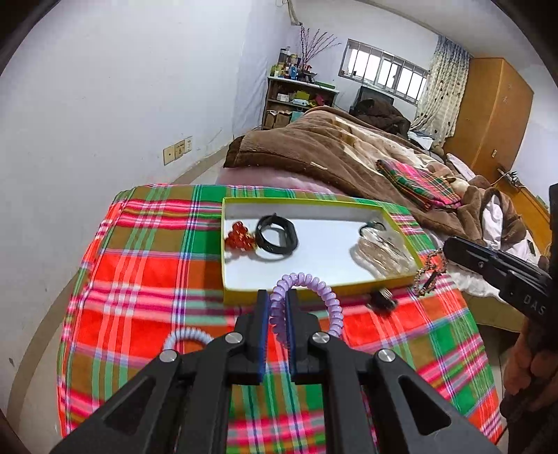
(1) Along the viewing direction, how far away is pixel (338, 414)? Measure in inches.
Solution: 1.7 inches
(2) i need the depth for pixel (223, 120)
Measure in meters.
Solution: 1.347 meters
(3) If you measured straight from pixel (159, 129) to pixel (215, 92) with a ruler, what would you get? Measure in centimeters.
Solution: 52.6 centimeters
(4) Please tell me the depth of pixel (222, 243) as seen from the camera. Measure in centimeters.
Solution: 22.7 centimeters
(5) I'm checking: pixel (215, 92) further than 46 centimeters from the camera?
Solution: yes
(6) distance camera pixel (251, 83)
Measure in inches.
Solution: 58.5 inches
